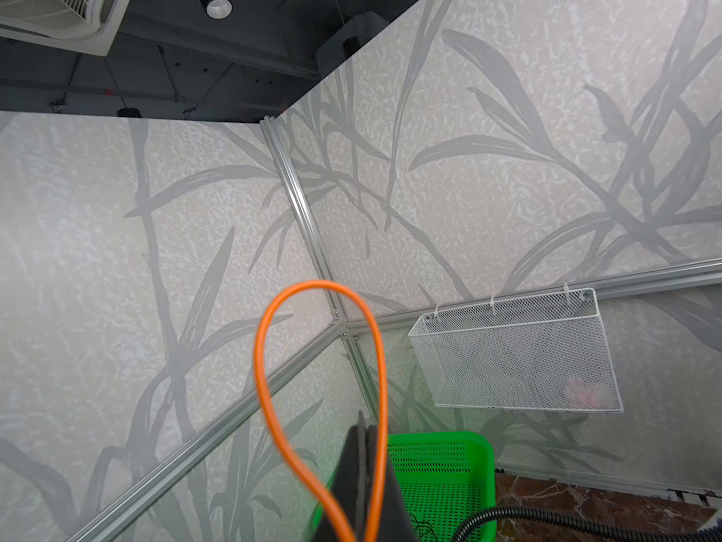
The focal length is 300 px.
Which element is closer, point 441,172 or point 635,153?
point 635,153

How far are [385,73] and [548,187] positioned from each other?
38.8cm

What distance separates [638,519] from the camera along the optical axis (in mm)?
521

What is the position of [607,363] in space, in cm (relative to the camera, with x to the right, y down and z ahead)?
(40.5, 14.2, 49.2)

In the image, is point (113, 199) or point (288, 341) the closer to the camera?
point (113, 199)

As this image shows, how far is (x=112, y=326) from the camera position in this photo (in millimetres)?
496

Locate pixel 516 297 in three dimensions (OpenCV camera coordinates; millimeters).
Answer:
(314, 49, 606)

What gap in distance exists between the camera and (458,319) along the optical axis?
68.1 cm

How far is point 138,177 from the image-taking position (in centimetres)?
55.9

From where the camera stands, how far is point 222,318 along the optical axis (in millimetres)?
640

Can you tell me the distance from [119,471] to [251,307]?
12.98 inches

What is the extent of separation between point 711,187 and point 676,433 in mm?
423

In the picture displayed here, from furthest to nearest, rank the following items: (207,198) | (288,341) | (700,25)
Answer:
(288,341) → (207,198) → (700,25)

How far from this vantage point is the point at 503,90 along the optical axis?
1.768 feet

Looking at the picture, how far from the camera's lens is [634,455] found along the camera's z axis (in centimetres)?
60.8

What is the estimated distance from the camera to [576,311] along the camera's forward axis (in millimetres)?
551

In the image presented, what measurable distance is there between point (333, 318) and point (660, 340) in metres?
0.709

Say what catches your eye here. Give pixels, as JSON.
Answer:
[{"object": "orange cable", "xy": [318, 283]}]
